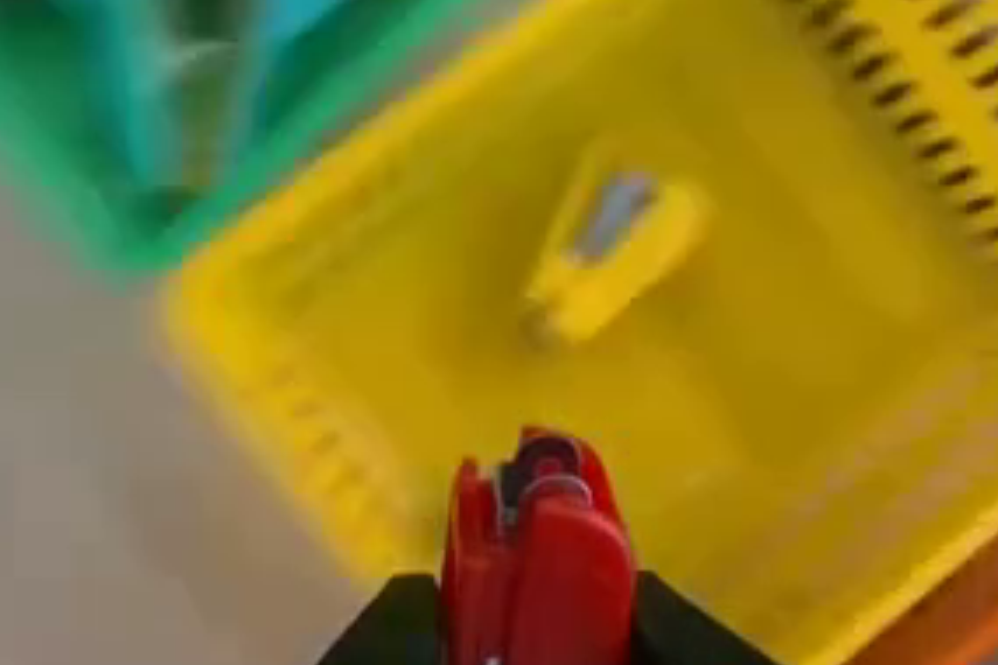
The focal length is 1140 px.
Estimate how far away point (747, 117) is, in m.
0.237
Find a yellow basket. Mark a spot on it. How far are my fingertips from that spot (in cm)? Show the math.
Where the fingertips would meet: at (539, 618), depth: about 10.9 cm
Yellow basket: at (971, 267), depth: about 23.7 cm
Ahead = object depth - fingertip depth = 23.7 - 10.9 = 12.8 cm
Right of the fingertips: about 10.3 cm
Down from the fingertips: about -5.2 cm
Straight-line distance = sqrt(ahead^2 + right^2 + down^2) = sqrt(12.8^2 + 10.3^2 + (-5.2)^2) = 17.2 cm
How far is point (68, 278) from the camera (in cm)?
22.8
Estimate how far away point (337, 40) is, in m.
0.218
